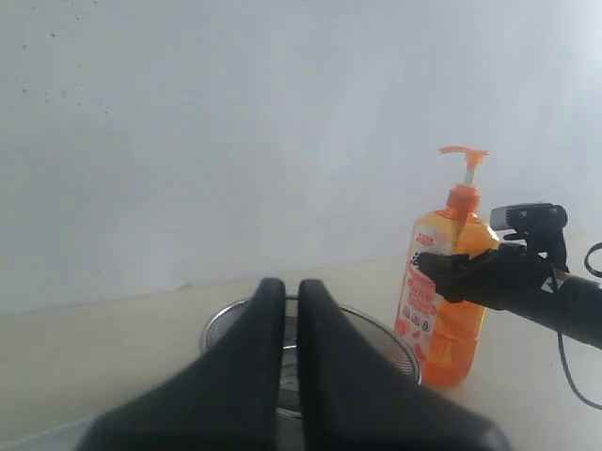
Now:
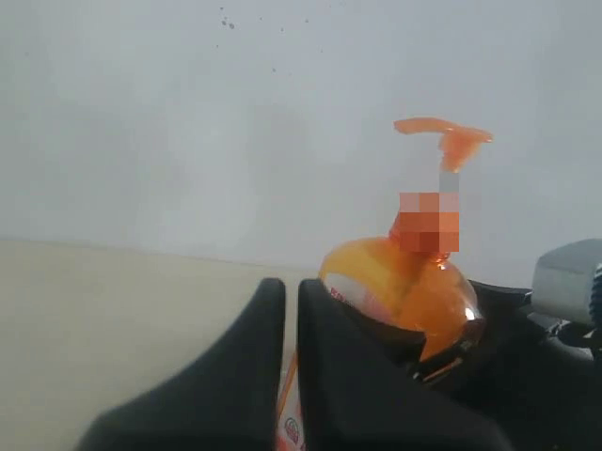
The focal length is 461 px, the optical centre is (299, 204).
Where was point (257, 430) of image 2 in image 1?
on the gripper
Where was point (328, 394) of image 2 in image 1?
on the gripper
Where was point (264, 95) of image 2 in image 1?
[18, 118]
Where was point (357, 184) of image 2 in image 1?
[153, 197]
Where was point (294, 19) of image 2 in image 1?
[36, 32]
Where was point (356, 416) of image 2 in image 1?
on the gripper
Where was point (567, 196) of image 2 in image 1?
[349, 173]
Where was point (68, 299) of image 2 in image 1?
out of view
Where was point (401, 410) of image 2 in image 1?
on the gripper
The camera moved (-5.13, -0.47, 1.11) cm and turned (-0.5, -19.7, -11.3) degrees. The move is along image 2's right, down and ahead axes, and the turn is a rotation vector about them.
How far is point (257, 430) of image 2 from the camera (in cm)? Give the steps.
Match in image 1: it moves with the camera, so can't triangulate
Estimated depth ≈ 5.2 cm
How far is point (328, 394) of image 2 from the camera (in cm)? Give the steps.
Match in image 1: it moves with the camera, so can't triangulate
Estimated depth ≈ 6.5 cm
